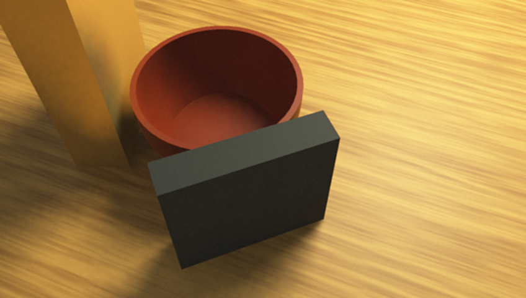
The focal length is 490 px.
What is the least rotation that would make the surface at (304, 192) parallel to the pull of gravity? Approx. 0°.
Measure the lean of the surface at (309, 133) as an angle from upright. Approx. 90°.
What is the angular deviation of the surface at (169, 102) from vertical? Approx. 30°.
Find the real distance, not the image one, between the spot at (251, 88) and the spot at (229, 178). Approx. 15 centimeters.
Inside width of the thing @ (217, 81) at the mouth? Approx. 11 centimeters.
